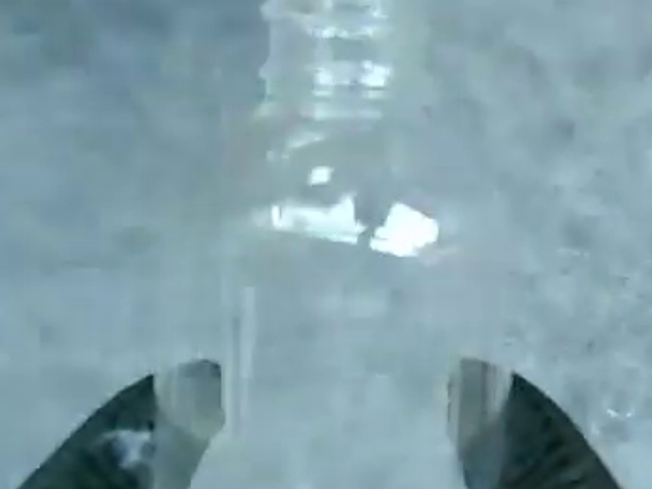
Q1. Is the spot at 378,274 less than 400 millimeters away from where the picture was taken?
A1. Yes

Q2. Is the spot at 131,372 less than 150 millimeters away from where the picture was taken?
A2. No

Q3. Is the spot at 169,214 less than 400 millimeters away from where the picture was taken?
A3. Yes

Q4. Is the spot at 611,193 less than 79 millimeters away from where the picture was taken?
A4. No

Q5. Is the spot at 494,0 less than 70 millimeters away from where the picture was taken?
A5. No

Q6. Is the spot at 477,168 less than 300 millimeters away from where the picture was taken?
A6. Yes

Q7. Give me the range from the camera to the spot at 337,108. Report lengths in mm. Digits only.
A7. 179

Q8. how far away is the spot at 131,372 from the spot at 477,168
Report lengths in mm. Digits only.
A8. 89

